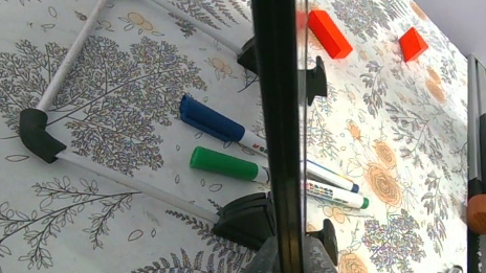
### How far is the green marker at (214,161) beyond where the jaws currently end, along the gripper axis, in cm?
roughly 9.6 cm

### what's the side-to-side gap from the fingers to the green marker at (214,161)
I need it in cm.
left by 4.6 cm

